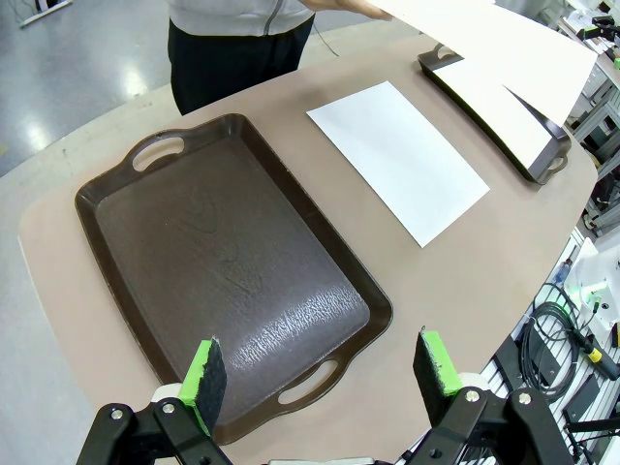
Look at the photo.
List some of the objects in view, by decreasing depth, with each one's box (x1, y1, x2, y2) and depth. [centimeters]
coiled black cable: [519, 283, 585, 403], 67.7 cm
brown serving tray: [76, 114, 392, 444], 45.3 cm

